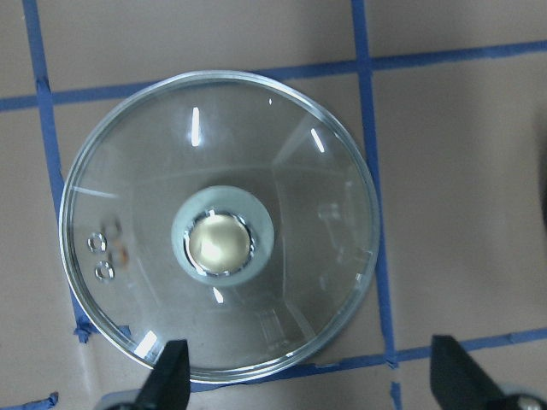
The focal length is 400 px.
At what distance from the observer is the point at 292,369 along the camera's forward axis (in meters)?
0.323

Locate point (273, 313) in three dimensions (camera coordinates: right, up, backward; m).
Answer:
(-0.003, -0.087, -0.317)

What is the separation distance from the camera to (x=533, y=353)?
13.19 inches

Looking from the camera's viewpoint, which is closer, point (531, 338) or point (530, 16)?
point (530, 16)

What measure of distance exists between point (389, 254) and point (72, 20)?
0.974ft

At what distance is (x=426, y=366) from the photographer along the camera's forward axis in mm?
330

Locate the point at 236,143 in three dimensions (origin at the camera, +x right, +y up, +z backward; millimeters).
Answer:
(-31, 47, -301)

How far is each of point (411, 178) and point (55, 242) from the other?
28.0 cm

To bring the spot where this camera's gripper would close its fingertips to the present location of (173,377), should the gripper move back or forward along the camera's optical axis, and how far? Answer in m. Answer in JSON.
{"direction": "back", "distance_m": 0.034}

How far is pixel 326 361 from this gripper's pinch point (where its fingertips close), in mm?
181

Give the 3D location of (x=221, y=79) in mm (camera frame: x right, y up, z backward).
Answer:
(-41, 93, -293)

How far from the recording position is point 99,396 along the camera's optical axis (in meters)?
0.316

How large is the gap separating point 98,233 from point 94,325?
72 mm

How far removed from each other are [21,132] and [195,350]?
0.212 m

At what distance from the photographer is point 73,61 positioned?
0.288m

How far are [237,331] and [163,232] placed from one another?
0.098 m

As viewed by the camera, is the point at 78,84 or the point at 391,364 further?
the point at 391,364

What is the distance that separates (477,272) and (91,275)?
309 mm

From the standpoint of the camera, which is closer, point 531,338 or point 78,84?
point 78,84

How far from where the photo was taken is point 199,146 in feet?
0.983

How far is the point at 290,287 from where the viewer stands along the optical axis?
0.315 meters

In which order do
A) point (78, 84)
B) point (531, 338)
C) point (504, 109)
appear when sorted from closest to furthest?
1. point (78, 84)
2. point (504, 109)
3. point (531, 338)

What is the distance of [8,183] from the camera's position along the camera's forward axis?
0.967 feet

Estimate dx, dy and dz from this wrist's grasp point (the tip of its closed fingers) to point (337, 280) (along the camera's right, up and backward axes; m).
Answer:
(0.036, -0.003, -0.157)

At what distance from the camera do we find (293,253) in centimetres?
31.3

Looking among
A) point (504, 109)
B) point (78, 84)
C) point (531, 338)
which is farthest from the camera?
point (531, 338)

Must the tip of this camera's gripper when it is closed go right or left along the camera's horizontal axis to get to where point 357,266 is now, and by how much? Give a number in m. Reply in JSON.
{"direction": "right", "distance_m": 0.053}
